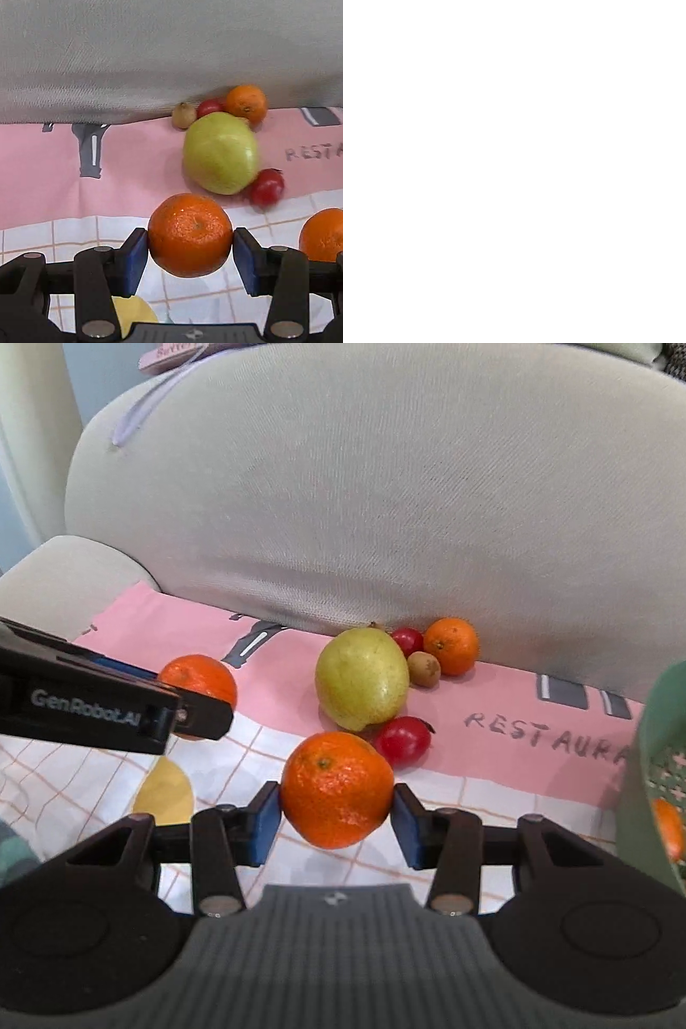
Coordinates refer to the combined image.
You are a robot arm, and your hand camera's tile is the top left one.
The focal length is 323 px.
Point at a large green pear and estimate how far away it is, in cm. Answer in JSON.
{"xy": [220, 153], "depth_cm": 24.8}
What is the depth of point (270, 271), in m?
0.100
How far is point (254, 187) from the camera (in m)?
0.268
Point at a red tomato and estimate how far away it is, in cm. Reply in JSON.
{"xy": [266, 188], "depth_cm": 26.5}
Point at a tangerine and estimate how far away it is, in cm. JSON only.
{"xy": [189, 235], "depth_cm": 13.3}
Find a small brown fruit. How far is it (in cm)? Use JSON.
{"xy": [184, 114], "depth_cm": 32.1}
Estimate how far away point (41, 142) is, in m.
0.286
